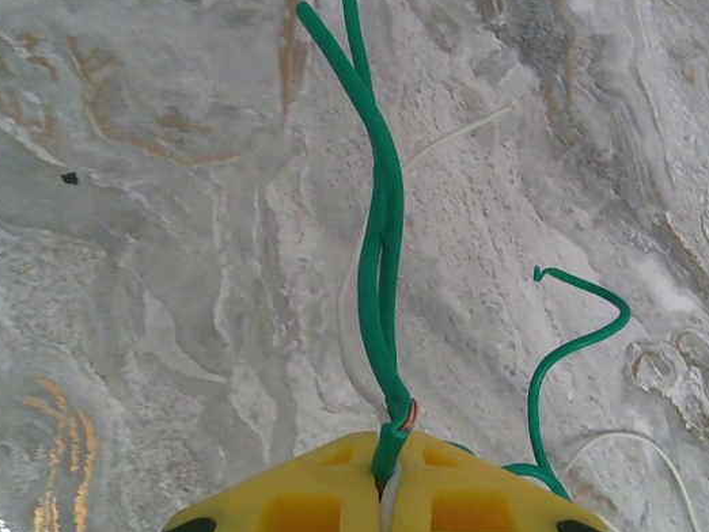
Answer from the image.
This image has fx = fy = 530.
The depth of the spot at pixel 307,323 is 18.4cm.
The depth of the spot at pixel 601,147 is 22.9cm.
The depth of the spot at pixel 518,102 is 22.0cm.
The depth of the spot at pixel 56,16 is 17.6cm.
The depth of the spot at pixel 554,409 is 20.5cm.
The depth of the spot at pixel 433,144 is 20.7cm.
